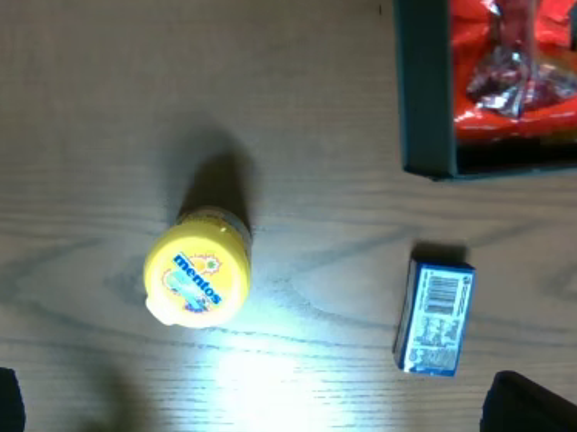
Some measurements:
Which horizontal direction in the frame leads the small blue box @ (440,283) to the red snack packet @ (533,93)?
Right.

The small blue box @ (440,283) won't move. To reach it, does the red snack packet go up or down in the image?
Down.

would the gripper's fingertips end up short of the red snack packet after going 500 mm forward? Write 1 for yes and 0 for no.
0

